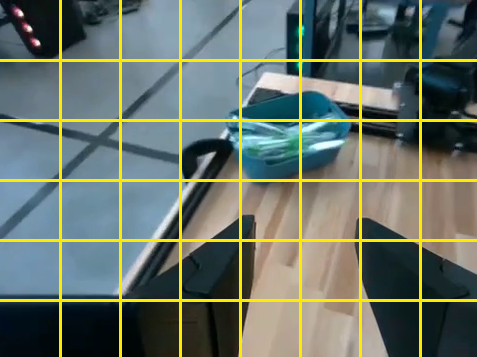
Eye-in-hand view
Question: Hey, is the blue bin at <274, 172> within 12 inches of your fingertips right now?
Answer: No.

